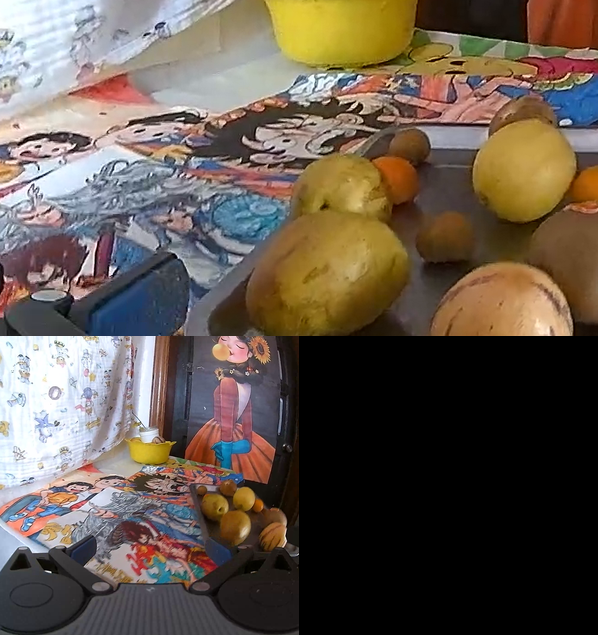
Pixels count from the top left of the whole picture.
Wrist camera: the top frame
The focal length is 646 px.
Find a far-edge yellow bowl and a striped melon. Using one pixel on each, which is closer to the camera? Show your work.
Far-edge yellow bowl: pixel (342, 27), depth ≈ 72.3 cm
Striped melon: pixel (501, 328), depth ≈ 20.5 cm
Compare the depths: 20.5 < 72.3
Answer: striped melon
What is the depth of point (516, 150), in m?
0.342
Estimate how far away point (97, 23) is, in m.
0.589
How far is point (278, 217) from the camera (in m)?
0.384
